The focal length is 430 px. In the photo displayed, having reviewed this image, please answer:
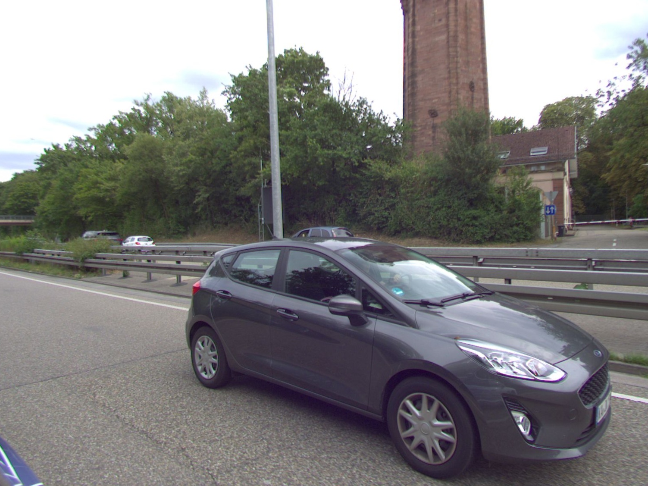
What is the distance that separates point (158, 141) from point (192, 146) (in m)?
8.22

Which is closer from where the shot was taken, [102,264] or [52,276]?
[52,276]

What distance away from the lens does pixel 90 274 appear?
1572 cm

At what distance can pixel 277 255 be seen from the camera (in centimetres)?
505

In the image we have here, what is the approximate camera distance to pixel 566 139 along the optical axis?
40.7 m

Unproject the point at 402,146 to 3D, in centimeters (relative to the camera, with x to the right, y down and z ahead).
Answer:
(558, -660, 2997)

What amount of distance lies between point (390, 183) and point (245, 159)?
1243 cm

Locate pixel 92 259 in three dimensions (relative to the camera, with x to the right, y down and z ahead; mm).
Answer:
(-9563, 665, 18212)

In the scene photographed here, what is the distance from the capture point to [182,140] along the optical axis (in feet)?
139

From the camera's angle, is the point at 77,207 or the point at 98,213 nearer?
the point at 98,213

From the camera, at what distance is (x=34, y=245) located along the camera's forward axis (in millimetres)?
26098

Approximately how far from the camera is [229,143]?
1393 inches

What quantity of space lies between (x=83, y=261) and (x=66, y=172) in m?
58.3

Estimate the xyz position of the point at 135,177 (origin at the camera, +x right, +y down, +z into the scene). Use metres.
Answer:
(-21.16, -7.20, 49.26)

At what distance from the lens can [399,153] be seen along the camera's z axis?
3195 centimetres

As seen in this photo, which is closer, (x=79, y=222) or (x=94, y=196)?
(x=94, y=196)

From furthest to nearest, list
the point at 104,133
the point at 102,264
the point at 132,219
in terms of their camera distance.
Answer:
the point at 104,133 → the point at 132,219 → the point at 102,264

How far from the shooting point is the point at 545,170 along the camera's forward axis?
34.9 meters

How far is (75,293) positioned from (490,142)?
20.8 m

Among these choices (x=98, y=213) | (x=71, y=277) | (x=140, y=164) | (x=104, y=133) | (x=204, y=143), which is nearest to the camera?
(x=71, y=277)

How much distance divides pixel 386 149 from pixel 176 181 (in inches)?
1147

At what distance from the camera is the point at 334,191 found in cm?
3304

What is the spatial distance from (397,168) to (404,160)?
201 cm
